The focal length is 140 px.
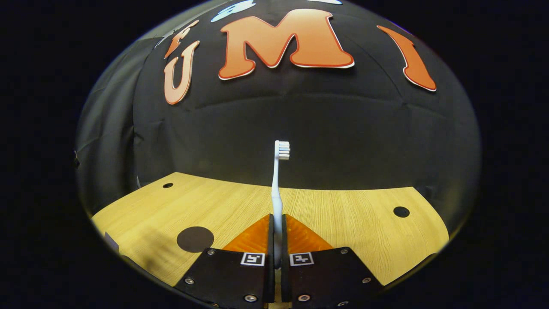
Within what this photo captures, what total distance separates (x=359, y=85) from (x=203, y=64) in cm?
49.1

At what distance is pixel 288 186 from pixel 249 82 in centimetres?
36.0

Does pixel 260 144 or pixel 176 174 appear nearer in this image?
pixel 260 144

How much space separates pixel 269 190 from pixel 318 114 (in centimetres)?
28.1

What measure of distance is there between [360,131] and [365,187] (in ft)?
0.611

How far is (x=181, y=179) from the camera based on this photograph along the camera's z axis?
52.4cm

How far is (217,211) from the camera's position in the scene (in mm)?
307

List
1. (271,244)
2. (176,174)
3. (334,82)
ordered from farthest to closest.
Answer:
1. (176,174)
2. (334,82)
3. (271,244)

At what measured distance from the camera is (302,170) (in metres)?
0.374

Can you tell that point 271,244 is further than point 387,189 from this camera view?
No

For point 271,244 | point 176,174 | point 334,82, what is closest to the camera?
point 271,244

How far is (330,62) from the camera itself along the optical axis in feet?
0.736

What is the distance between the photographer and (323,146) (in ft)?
1.082

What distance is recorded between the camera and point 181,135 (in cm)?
48.7

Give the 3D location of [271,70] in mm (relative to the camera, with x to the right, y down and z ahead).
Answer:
(-9, -249, 281)

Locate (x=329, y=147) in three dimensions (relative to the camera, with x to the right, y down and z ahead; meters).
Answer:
(0.136, -0.030, 0.325)

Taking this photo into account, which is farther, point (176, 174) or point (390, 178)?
point (176, 174)

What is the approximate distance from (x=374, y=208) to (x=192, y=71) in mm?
756

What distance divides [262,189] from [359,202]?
0.946 ft

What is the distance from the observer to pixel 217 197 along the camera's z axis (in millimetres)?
376

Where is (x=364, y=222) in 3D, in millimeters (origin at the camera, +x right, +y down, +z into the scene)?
(191, 155, 218)

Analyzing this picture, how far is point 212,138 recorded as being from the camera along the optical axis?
16.97 inches

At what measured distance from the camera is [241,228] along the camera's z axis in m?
0.253
